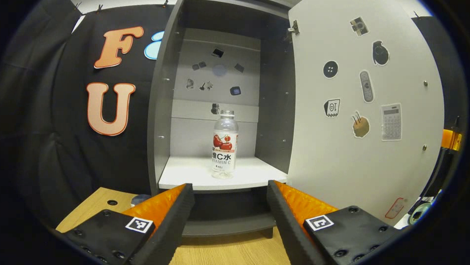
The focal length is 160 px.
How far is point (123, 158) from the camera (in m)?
0.70
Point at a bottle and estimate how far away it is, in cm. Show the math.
Location: (225, 127)
Endpoints: (212, 143), (236, 145)
Apparent size = √((236 - 212)² + (145 - 143)²) = 24 px
True size ≈ 6.2 cm
Distance = focal length · true size / apparent size = 160 · 6.2 / 24 = 41.3 cm
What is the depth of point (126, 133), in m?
0.71
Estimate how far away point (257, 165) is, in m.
0.53
